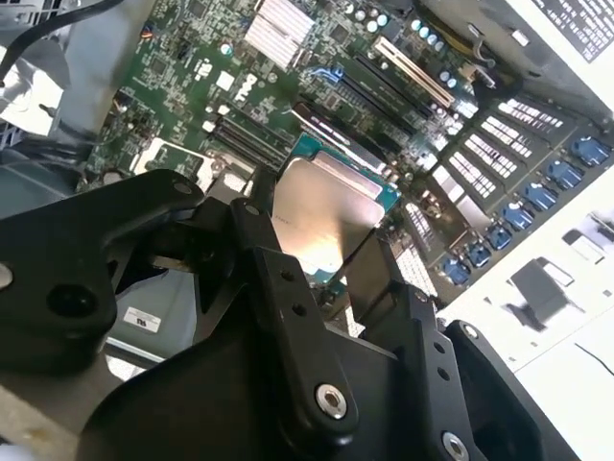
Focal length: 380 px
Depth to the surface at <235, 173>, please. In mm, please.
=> 379 millimeters
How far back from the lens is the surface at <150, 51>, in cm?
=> 32.3 centimeters
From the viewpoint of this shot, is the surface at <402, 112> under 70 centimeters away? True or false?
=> true
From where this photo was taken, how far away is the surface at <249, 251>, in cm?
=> 9.3 centimeters
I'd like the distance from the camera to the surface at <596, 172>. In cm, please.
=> 23.4 centimeters
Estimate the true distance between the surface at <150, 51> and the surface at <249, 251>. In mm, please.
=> 304 millimeters
